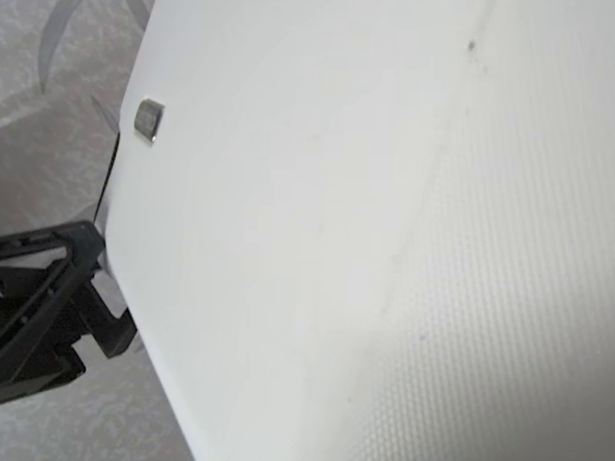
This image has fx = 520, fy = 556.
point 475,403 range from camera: 0.074 metres
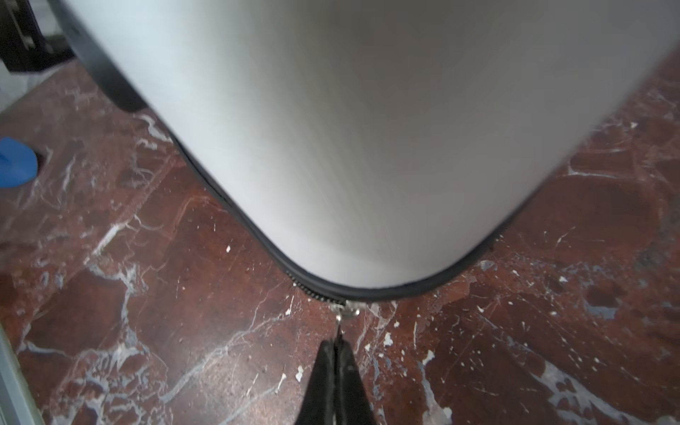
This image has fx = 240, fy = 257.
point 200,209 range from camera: 0.249 metres
